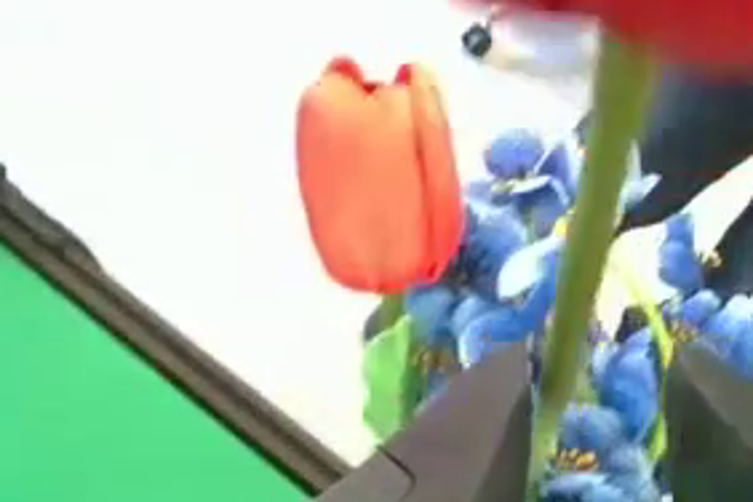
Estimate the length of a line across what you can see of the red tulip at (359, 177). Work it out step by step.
Real span ≈ 3.1 cm
Edge pixels: (304, 187), (451, 161)
Apparent span = √((451 − 304)² + (187 − 161)²) = 149 px
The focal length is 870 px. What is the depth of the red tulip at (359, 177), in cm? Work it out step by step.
Depth = focal length × real span / apparent span = 870 × 3.1 / 149 = 18.1 cm
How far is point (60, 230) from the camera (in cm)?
48.7
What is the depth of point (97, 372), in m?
0.45
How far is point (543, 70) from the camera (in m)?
2.02
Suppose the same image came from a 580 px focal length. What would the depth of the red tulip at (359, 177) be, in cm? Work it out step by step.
Depth = focal length × real span / apparent span = 580 × 3.1 / 149 = 12.1 cm
